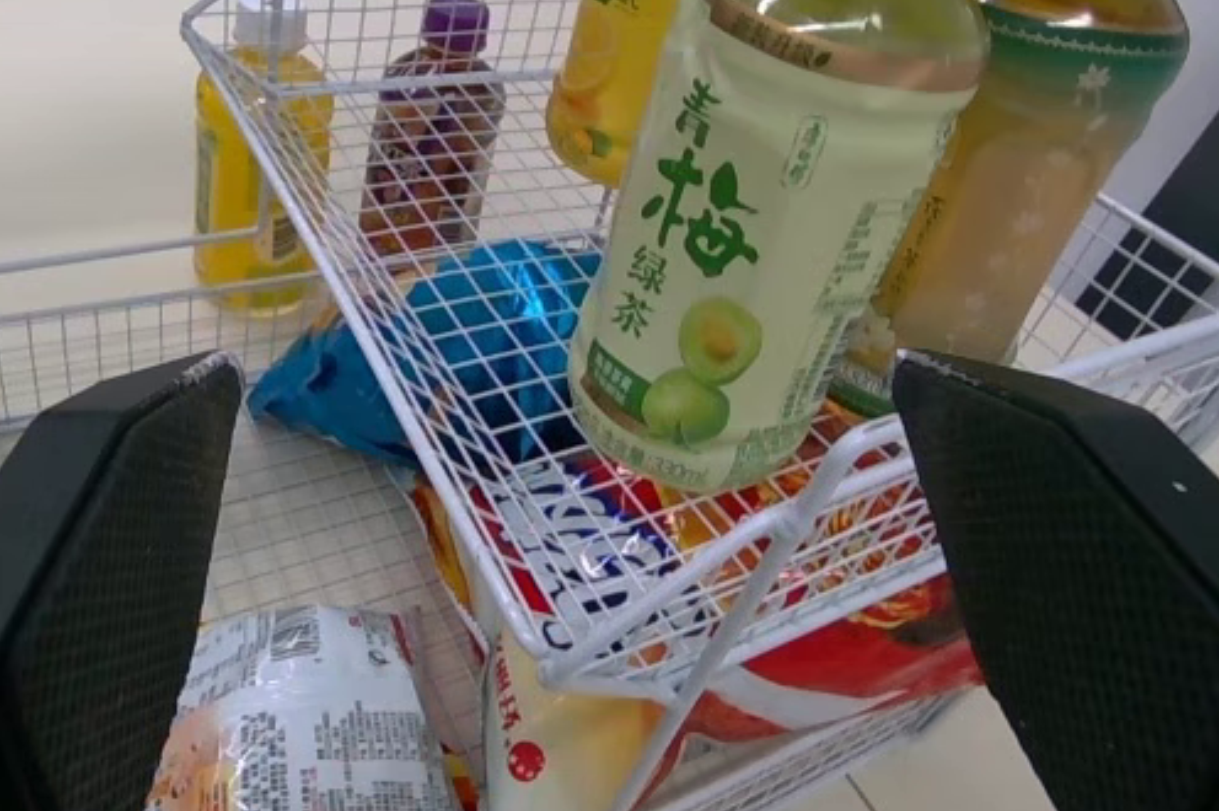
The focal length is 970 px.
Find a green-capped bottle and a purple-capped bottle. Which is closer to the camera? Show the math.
Green-capped bottle: at (824, 52), depth ≈ 16.4 cm
Purple-capped bottle: at (436, 129), depth ≈ 43.0 cm
Compare the depths: 16.4 < 43.0
Closer to the camera: green-capped bottle
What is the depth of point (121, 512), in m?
0.070
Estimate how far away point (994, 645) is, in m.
0.082
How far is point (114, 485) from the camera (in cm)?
7.0
